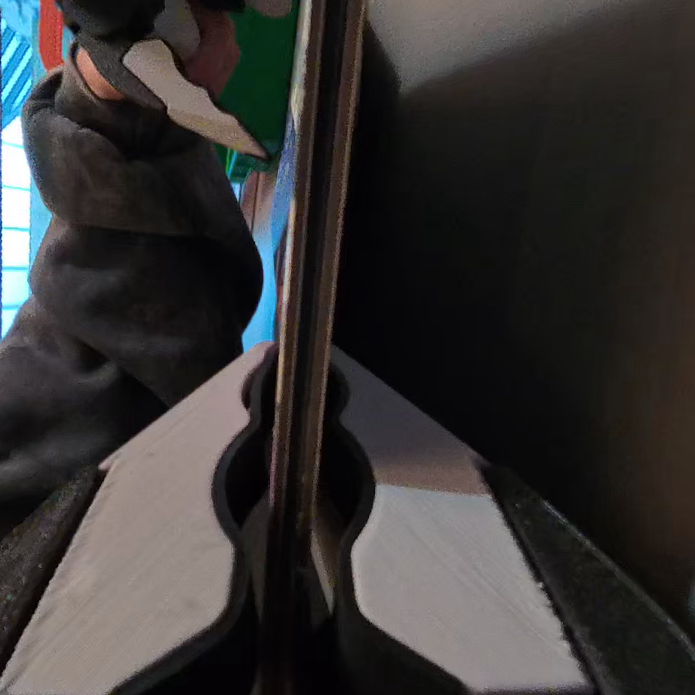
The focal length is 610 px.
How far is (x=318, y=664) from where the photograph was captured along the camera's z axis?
10.9 cm

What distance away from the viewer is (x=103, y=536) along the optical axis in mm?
77

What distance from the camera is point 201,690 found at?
0.212ft

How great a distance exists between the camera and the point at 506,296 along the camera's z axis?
0.157 meters

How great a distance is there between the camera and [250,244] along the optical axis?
50.8cm

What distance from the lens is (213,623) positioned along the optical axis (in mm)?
66

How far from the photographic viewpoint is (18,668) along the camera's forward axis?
0.195 ft

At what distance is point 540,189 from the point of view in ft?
0.490
